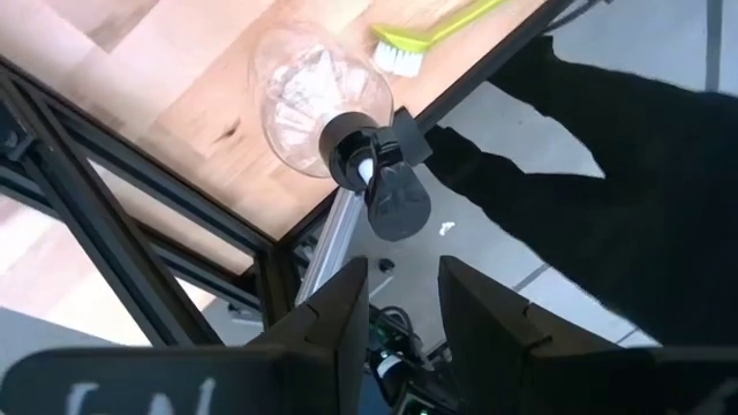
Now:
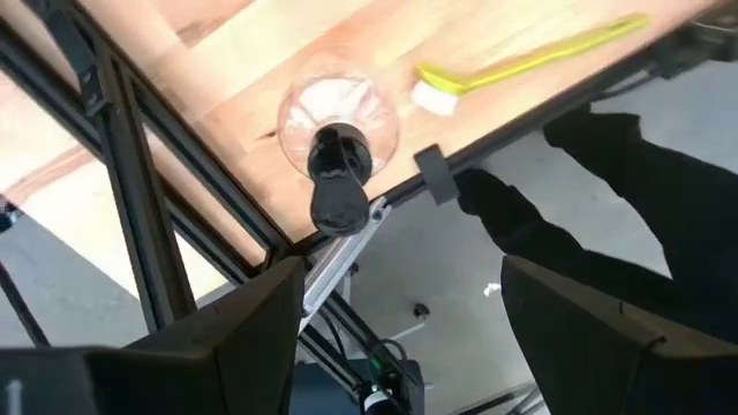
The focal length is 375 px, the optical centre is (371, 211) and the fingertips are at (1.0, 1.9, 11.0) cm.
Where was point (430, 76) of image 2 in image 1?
[393, 37]
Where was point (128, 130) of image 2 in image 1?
[75, 171]
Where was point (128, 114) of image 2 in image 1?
[65, 150]
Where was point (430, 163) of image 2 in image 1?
[401, 126]
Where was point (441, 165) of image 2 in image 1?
[411, 125]
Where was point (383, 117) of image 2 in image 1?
[379, 93]
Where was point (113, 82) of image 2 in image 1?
[29, 112]
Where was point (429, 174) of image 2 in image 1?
[401, 138]
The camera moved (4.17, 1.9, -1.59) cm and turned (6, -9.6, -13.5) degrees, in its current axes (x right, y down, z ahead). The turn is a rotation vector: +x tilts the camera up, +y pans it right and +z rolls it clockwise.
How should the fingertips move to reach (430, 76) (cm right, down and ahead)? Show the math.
In image 1: (393, 37)
Lens distortion: small
Without the rotation = (393, 37) rotated by (-6, 9.6, 13.5) degrees = (490, 95)
Disparity in x = 490 - 430 = 60 px
Pixels from centre = 490 - 371 = 119 px
Depth = (focal length * move right - pixels from centre * move ahead) / disparity = (375 * 4.17 - 119 * (-1.59)) / 60 = (1563.75 - (-189.21)) / 60 = 1752.96 / 60 = 29.2 cm
Right of the camera = (x - centre x) * depth / focal length = (430 - 371) * 29.2 / 375 = 4.6 cm
Down from the camera = (y - centre y) * depth / focal length = (76 - 211) * 29.2 / 375 = -10.5 cm
From the fingertips = (right, down, depth) - fingertips = (4.6, -10.5, 29.2) - (1.0, 1.9, 11.0) = (3.6, -12.4, 18.2) cm
Between the fingers? no
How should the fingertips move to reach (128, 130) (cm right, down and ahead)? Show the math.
In image 1: (75, 171)
Lens distortion: small
Without the rotation = (75, 171) rotated by (-6, 9.6, 13.5) degrees = (179, 159)
Disparity in x = 179 - 128 = 51 px
Pixels from centre = 179 - 371 = -192 px
Depth = (focal length * move right - pixels from centre * move ahead) / disparity = (375 * 4.17 - (-192) * (-1.59)) / 51 = (1563.75 - 305.28) / 51 = 1258.47 / 51 = 24.7 cm
Right of the camera ≈ -16.2 cm
Down from the camera ≈ -5.4 cm
From the fingertips = (right, down, depth) - fingertips = (-16.2, -5.4, 24.7) - (1.0, 1.9, 11.0) = (-17.2, -7.3, 13.7) cm
Between the fingers? no
